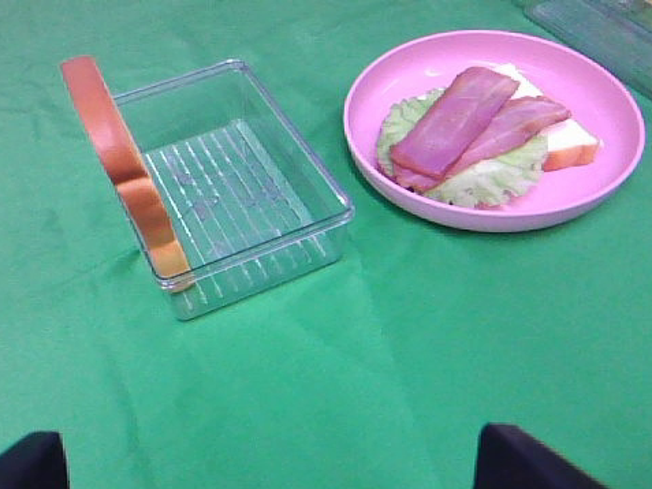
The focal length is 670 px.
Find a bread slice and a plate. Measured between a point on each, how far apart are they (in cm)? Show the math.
Bread slice: at (573, 146), depth ≈ 48.2 cm
Plate: at (424, 64), depth ≈ 56.0 cm
Difference in the image plane ≈ 12.2 cm
Depth difference = 56.0 − 48.2 = 7.8 cm
Straight-line distance = √(difference in the image plane² + depth difference²) = √(12.2² + 7.8²) = 14.5 cm
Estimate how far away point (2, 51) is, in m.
0.645
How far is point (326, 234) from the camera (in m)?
0.439
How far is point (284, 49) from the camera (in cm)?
61.8
